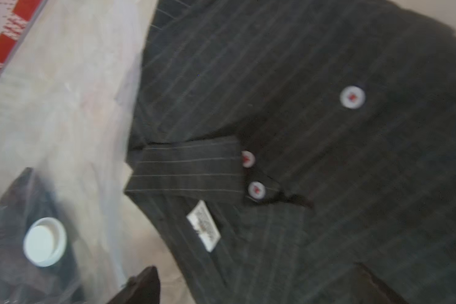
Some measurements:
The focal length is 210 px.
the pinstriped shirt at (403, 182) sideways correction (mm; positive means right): 90
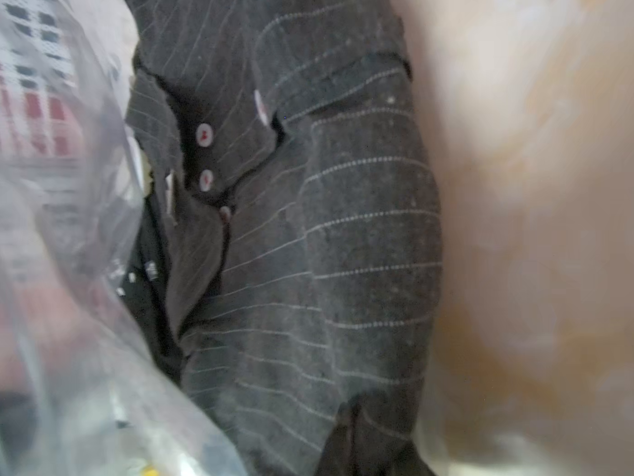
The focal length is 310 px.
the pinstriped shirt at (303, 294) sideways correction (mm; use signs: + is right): -24
